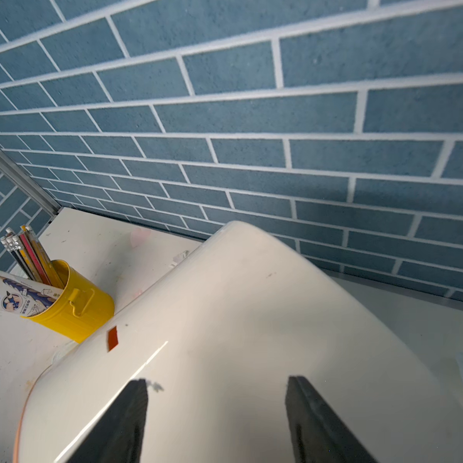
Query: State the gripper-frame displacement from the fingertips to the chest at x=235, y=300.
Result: Move 0.5 inches to the right, 0.1 inches up and 1.7 inches forward.
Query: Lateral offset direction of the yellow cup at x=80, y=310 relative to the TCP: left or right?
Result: Should be left.
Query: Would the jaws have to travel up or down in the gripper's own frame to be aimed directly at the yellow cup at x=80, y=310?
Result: For pointing at the yellow cup at x=80, y=310, the required vertical shift in the gripper's own frame is down.
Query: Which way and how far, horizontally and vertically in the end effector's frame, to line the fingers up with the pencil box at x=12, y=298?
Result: In gripper coordinates, pointing the fingers straight at the pencil box at x=12, y=298 calls for a shift of 10.9 inches to the left and 5.5 inches down.
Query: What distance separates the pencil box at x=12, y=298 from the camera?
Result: 14.2 inches.
